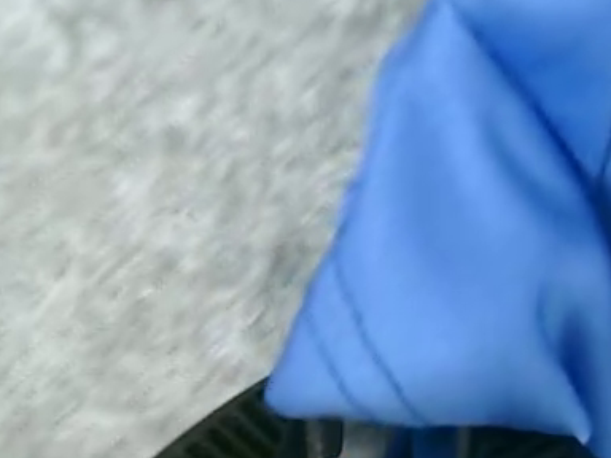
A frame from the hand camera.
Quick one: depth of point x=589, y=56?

Around 3.6 in.

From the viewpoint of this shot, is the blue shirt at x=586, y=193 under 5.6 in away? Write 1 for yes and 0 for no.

1

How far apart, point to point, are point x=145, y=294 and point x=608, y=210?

The distance is about 2.9 in.

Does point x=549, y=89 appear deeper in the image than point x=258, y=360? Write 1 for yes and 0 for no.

0

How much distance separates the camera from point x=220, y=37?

It's roughly 4.0 in from the lens.

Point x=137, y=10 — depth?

It's 4.0 in away.

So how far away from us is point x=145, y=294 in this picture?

4.6 in, roughly.

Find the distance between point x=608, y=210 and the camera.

That's 3.9 in.

